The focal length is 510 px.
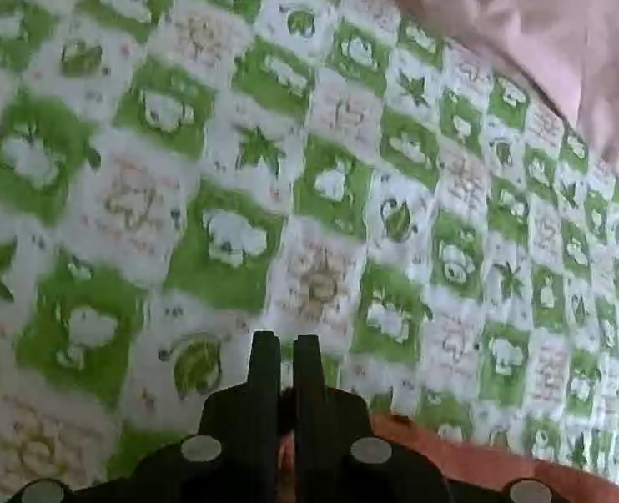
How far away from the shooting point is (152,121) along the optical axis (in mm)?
199

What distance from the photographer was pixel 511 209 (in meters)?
0.31

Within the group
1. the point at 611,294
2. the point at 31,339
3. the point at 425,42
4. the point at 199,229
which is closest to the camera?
the point at 31,339

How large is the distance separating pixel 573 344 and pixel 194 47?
0.28m

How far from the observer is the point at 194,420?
16.9cm

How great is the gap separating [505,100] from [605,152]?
0.15m

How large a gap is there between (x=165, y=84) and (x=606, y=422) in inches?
13.64

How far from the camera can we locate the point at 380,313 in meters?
0.23

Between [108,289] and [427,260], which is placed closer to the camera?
[108,289]

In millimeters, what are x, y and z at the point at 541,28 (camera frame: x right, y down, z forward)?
(170, -157, 319)

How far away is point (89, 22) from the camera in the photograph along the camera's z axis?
0.20 metres

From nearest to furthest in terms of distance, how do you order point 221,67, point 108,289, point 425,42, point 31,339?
1. point 31,339
2. point 108,289
3. point 221,67
4. point 425,42

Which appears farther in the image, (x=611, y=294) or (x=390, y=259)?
(x=611, y=294)

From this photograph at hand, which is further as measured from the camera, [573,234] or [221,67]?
[573,234]

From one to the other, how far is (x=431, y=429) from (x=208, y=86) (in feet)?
0.61

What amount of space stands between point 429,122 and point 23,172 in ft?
0.75

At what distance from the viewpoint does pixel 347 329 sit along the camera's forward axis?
21.5 centimetres

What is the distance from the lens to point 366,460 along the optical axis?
8.2 centimetres

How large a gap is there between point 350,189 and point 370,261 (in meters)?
0.04

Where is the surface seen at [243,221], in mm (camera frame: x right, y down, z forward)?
(-27, -12, 205)

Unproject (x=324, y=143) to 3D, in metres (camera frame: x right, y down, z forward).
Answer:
(0.008, -0.052, 0.245)

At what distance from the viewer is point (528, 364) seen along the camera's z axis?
27.2 cm

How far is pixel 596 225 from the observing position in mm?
383
